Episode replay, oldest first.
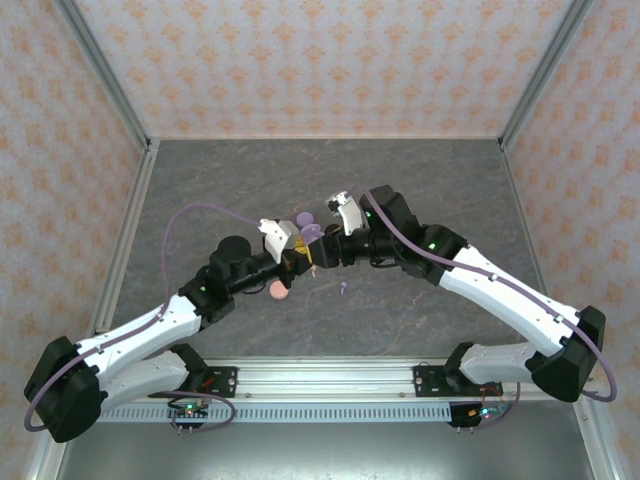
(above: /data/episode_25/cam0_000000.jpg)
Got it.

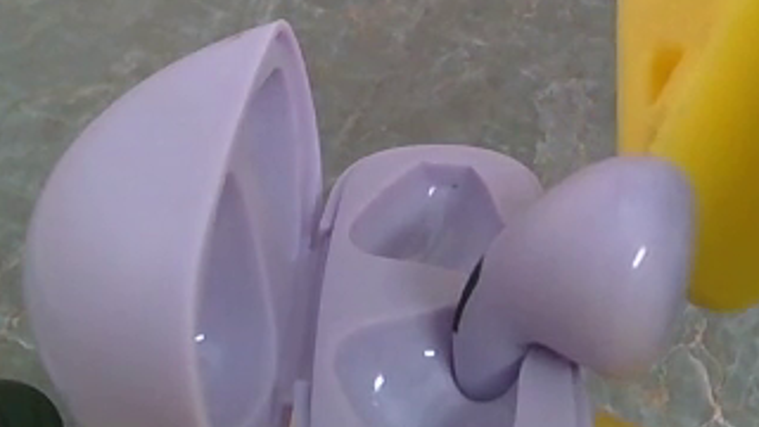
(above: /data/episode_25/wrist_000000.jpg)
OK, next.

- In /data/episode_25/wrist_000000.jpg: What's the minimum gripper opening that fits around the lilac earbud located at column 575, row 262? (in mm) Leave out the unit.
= 15
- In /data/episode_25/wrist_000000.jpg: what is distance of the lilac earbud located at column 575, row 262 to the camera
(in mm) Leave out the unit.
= 61
